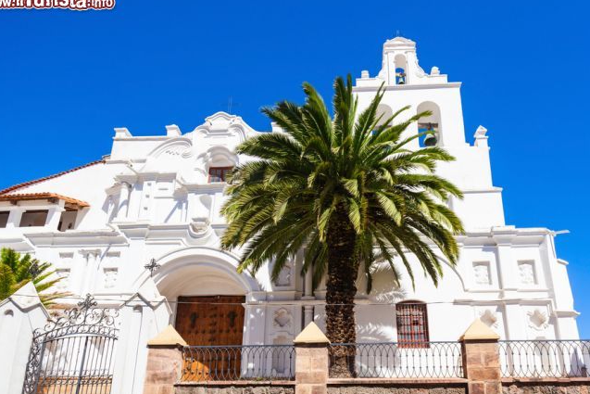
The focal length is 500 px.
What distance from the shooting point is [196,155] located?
23117mm

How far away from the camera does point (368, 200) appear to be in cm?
1501

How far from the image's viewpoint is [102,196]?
2486 centimetres

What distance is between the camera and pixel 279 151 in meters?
15.7

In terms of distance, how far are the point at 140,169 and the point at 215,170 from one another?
3432 millimetres

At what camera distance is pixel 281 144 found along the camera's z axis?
618 inches

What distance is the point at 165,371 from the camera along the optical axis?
12107 millimetres

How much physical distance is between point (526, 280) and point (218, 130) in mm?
14633

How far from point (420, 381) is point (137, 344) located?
6856 mm

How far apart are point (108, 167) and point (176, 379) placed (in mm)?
15496

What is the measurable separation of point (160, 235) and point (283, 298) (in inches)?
229

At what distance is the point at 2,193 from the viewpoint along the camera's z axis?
85.2 feet

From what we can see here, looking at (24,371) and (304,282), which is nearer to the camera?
(24,371)

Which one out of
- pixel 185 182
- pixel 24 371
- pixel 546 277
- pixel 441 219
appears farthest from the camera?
pixel 185 182

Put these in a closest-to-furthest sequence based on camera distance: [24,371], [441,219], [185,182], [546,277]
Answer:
[24,371], [441,219], [546,277], [185,182]

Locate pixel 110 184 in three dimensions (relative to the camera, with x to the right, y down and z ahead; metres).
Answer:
(-9.09, -0.64, 24.98)

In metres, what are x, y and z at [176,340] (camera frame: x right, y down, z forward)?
(-2.88, 3.49, 12.23)

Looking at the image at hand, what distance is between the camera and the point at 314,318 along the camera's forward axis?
60.2 feet

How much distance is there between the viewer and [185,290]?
71.2 ft

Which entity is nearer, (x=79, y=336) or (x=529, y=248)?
(x=79, y=336)

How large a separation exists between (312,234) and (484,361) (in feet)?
26.1

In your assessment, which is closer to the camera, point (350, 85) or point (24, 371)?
point (24, 371)

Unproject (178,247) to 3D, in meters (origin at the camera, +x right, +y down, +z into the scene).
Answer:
(-4.63, 2.02, 20.02)
